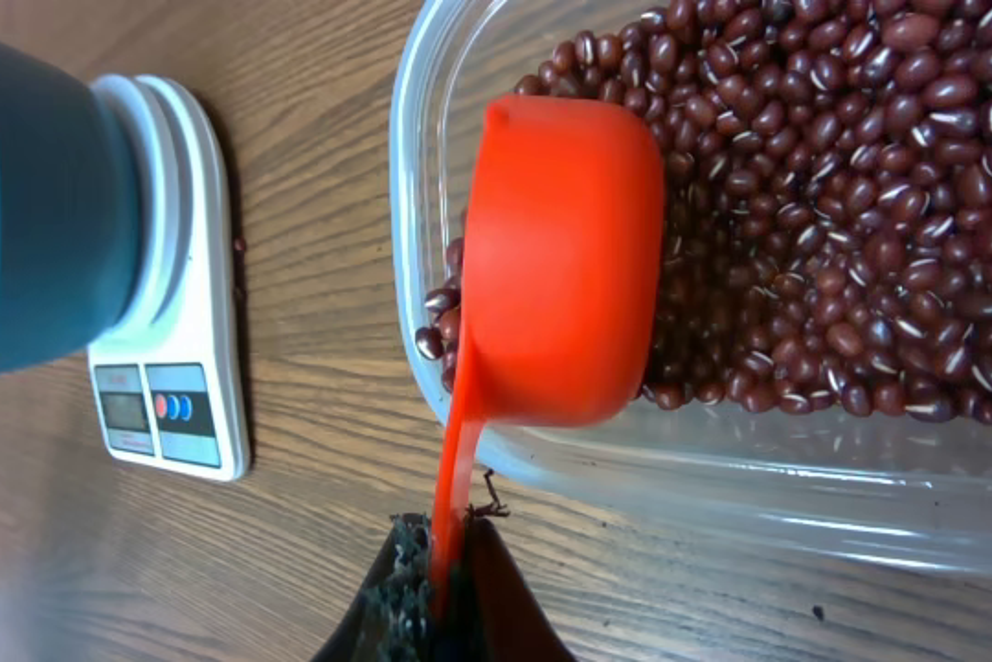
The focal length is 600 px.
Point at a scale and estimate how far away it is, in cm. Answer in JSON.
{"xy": [164, 368], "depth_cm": 32.1}
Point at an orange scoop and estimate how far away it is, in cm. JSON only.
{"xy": [561, 274], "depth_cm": 9.3}
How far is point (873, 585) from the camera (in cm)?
14.3
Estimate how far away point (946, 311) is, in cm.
11.3
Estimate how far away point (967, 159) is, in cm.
10.9
